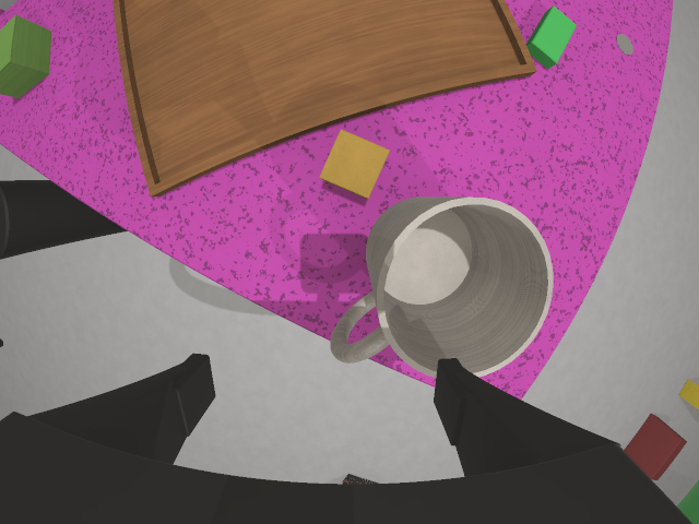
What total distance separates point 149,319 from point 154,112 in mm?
1308

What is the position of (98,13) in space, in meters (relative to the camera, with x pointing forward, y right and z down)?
(0.205, -0.246, -0.244)

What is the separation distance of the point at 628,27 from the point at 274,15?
34.4cm

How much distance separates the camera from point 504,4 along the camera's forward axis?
0.644 feet

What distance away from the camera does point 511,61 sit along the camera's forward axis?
0.706 feet

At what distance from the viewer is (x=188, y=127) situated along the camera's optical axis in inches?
8.95

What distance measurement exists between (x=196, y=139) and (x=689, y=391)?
8.866ft

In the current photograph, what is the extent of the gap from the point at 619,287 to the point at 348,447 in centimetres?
145.0

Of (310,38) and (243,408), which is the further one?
(243,408)

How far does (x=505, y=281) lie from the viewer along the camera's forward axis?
0.603 ft

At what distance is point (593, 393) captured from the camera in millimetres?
1333

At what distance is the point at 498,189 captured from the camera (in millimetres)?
238

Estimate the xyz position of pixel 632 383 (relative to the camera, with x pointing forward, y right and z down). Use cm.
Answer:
(133.0, 156.0, 67.0)

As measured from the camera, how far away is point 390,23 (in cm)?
21.2

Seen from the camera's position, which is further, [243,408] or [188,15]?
[243,408]

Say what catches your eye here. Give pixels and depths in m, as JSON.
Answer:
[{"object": "mug", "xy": [451, 285], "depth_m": 0.248}, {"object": "block", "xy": [354, 164], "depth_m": 0.203}, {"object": "coin", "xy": [625, 44], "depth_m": 0.205}]

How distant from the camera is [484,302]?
0.654 ft
